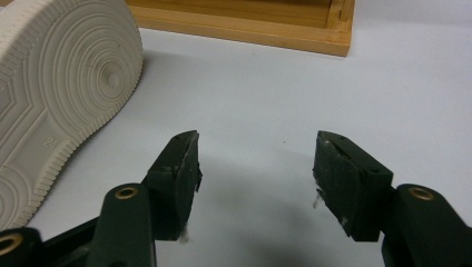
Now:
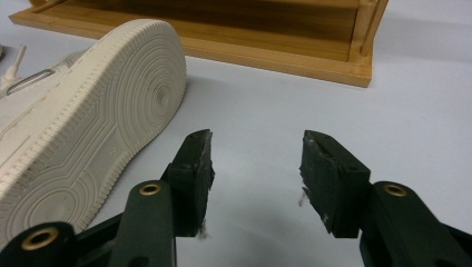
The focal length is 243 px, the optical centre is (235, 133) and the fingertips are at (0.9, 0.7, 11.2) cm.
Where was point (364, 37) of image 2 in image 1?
[343, 0]
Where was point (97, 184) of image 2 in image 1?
[29, 179]
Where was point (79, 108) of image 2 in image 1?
out of view
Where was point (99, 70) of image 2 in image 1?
[6, 42]
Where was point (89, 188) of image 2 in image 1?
[17, 185]
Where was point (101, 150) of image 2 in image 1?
[29, 141]
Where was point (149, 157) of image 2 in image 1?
[102, 144]
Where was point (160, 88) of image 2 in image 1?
[105, 65]
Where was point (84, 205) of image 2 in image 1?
[13, 205]
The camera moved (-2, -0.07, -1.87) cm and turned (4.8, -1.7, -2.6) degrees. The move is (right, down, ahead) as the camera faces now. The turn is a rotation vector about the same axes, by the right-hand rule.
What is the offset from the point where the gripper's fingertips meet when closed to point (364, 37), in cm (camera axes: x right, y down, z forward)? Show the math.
Same point in image 1: (343, 0)
Lens distortion: small, but the shift is too small to rely on once the turn is undone
Depth ≈ 22.2 cm
Right of the camera ≈ 11.9 cm
Down from the camera ≈ -8.9 cm
Offset = (right, down, depth) − fingertips = (11.9, -8.9, 22.2) − (0.9, 0.7, 11.2) = (11.0, -9.6, 11.0) cm
Between the fingers? no
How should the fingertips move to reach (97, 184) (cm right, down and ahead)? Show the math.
Same point in image 1: (29, 179)
Lens distortion: small
With the camera's turn undone = (29, 179) rotated by (-4.8, 1.7, 2.6) degrees = (35, 190)
Disparity in x = 35 − 97 = -62 px
Pixels from centre = 35 − 235 = -200 px
Depth = (focal length × move right − pixels from centre × move ahead) / disparity = (243 × (-2) − (-200) × (-1.87)) / (-62) = (-486 − 374) / (-62) = -860 / (-62) = 13.9 cm
Right of the camera = (x − centre x) × depth / focal length = (97 − 235) × 13.9 / 243 = -7.9 cm
Down from the camera = (y − centre y) × depth / focal length = (184 − 133) × 13.9 / 243 = 2.9 cm
Offset = (right, down, depth) − fingertips = (-7.9, 2.9, 13.9) − (0.9, 0.7, 11.2) = (-8.8, 2.2, 2.7) cm
Between the fingers? no
